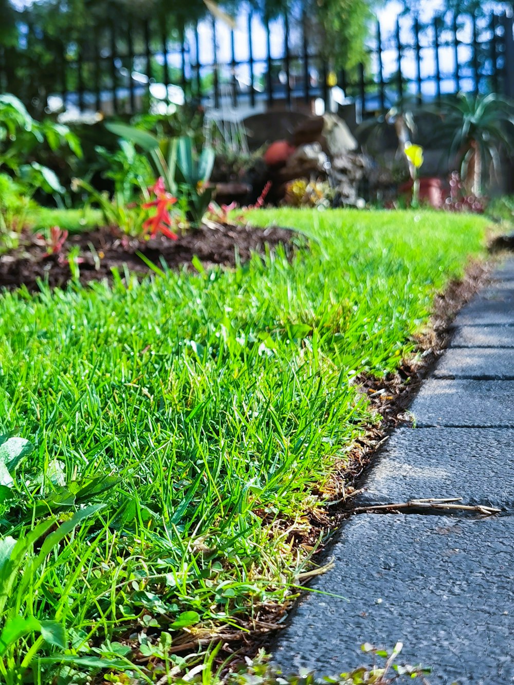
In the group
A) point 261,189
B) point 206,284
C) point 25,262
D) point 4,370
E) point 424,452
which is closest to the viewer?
point 424,452

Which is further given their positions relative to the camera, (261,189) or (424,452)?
(261,189)

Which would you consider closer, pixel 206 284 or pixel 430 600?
pixel 430 600

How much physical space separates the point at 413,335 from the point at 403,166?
775 cm

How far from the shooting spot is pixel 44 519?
3.80 ft

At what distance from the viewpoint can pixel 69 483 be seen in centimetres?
120

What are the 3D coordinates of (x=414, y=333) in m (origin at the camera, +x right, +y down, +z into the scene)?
(0.53, -0.03, 2.43)

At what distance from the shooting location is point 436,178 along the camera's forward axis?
9.97 m

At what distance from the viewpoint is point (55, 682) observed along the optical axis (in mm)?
861

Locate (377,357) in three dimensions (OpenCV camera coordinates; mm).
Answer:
(341, 42, 2053)

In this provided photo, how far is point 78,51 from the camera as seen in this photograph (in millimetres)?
10875

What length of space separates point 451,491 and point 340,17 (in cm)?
1009

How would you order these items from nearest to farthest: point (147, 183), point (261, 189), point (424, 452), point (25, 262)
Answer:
1. point (424, 452)
2. point (25, 262)
3. point (147, 183)
4. point (261, 189)

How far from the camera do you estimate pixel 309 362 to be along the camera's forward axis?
1839 mm

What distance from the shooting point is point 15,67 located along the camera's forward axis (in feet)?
35.2

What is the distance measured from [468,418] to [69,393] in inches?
35.9

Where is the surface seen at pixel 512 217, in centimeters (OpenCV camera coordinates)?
(271, -133, 767)

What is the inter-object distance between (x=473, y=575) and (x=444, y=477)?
35cm

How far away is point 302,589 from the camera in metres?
1.05

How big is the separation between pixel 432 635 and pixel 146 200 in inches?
148

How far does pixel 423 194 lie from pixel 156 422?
26.7ft

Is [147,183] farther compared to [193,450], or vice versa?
[147,183]

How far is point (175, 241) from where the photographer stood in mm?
3955
